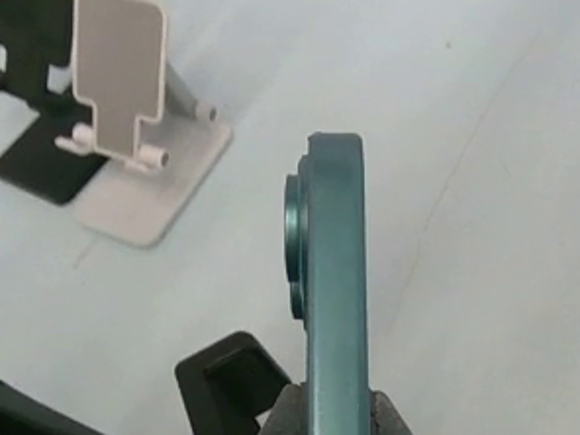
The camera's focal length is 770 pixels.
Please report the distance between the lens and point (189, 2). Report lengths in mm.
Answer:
647 millimeters.
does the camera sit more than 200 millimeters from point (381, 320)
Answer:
Yes.
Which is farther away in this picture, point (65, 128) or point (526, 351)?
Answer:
Point (65, 128).
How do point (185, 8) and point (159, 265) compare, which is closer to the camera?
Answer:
Point (159, 265).
